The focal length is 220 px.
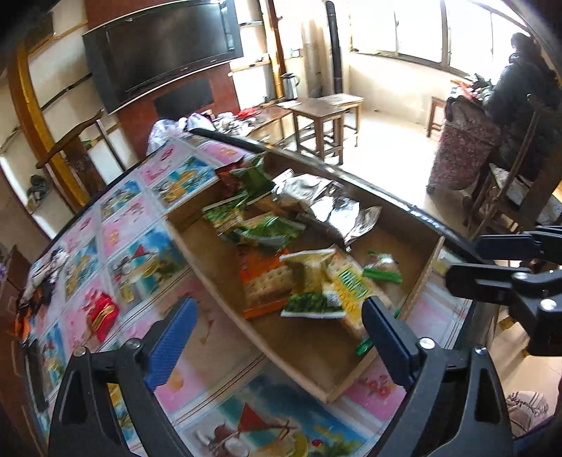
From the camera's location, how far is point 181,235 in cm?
30.5

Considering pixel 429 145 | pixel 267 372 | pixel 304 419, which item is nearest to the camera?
pixel 304 419

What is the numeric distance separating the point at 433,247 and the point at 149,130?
5.882 ft

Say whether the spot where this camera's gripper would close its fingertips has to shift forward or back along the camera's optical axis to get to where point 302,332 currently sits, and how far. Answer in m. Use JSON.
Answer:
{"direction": "forward", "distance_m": 0.064}

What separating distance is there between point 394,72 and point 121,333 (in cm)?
319.8

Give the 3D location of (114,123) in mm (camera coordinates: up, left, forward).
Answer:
(816, 1193, 1054)

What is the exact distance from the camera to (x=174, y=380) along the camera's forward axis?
0.173 meters

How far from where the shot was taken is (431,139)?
1.876m

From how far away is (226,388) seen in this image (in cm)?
16.7

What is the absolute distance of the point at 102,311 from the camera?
214 mm

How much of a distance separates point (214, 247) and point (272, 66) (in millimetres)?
2386

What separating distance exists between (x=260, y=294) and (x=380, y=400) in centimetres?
16.0

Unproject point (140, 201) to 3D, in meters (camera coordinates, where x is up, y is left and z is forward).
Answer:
(0.078, 0.309, 0.402)

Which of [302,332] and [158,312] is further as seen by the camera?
[158,312]

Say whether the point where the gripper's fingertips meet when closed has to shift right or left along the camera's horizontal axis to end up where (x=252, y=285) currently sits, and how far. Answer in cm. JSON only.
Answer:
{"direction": "left", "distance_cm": 2.7}

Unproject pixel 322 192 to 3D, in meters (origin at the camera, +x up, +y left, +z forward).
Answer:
(0.052, -0.050, 0.246)

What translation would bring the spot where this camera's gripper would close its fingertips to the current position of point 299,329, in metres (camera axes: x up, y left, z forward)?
(-0.056, -0.019, 0.066)

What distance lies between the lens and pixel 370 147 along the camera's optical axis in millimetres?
1798

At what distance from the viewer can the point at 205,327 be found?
213 mm

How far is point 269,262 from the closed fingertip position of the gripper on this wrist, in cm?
9.5

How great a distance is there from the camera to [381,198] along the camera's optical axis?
9.48 inches

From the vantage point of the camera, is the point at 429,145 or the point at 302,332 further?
the point at 429,145

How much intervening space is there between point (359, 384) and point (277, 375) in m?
0.078

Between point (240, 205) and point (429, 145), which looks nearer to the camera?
point (240, 205)

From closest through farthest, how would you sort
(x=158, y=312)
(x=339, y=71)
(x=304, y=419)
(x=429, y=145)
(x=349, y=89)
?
(x=304, y=419), (x=158, y=312), (x=429, y=145), (x=339, y=71), (x=349, y=89)

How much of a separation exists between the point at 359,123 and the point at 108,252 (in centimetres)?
197.9

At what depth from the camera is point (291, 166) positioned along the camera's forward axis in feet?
1.098
